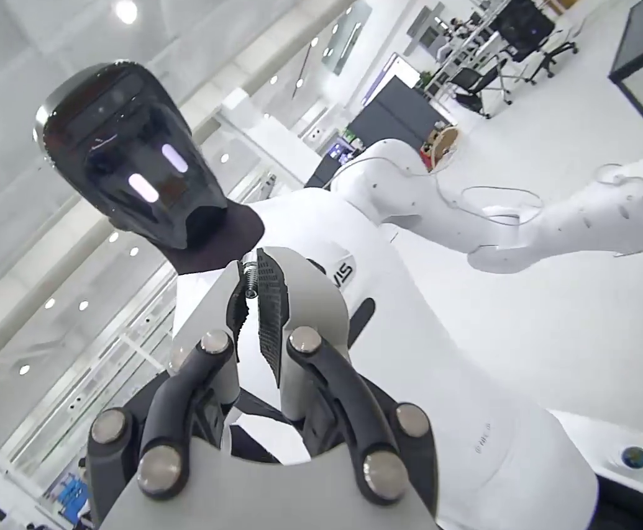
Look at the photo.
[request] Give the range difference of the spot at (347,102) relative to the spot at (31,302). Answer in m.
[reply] 2.57 metres.
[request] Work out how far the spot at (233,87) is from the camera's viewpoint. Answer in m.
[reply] 4.29 metres.
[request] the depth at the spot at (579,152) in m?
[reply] 2.27 metres.
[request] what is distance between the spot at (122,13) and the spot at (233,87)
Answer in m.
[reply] 1.67 metres.
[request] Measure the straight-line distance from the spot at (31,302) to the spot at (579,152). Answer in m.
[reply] 6.12 metres.
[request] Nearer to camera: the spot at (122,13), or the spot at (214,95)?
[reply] The spot at (122,13).
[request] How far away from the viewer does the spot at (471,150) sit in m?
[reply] 3.61 metres.
